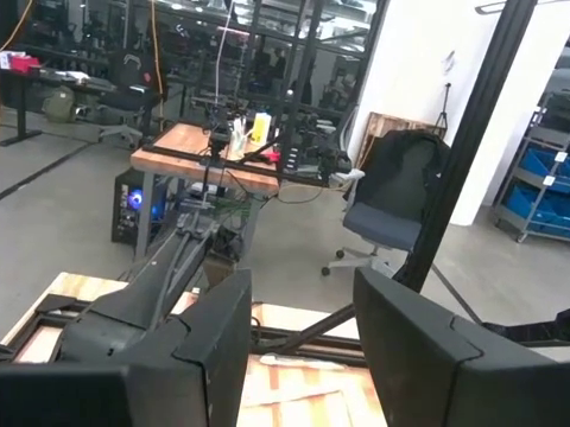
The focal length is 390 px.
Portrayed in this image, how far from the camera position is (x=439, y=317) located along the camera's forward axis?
7.5 centimetres

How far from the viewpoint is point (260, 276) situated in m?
2.74

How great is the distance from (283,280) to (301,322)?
6.015 feet

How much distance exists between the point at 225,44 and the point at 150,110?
1.12 meters

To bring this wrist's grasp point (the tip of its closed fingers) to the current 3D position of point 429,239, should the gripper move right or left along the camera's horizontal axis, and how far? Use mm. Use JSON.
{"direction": "right", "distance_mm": 265}

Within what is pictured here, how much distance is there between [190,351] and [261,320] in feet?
2.91

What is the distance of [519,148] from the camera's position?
470.4cm

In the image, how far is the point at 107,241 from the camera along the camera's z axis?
2703 mm

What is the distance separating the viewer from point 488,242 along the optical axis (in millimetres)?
4398

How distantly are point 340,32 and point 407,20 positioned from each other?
0.77 metres

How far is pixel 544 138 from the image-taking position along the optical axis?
14.586ft

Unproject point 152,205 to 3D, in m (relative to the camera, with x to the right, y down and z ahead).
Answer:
(-0.715, -0.041, 2.050)

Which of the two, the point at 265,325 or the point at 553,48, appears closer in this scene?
the point at 265,325

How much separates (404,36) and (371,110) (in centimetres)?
90.7

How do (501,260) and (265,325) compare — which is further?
(501,260)

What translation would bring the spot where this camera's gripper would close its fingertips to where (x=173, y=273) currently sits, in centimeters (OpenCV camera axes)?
(-11.7, 3.9, 26.8)

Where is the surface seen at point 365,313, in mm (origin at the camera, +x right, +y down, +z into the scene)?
(20, 25, 96)

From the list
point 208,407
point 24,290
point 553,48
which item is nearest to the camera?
point 208,407

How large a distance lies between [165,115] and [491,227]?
13.821ft

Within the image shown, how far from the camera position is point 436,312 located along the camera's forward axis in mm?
76

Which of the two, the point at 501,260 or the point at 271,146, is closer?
the point at 271,146

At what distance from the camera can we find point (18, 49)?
392.8cm

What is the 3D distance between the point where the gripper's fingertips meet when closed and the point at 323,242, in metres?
3.37

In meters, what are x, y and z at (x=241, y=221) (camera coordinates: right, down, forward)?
(-0.353, 0.063, 3.095)

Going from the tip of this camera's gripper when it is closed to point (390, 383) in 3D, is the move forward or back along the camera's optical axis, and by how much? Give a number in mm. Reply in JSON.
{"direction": "back", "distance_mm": 27}

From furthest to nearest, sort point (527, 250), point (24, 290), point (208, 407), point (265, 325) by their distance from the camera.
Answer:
point (527, 250) > point (24, 290) > point (265, 325) > point (208, 407)

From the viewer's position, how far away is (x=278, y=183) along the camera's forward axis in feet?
6.57
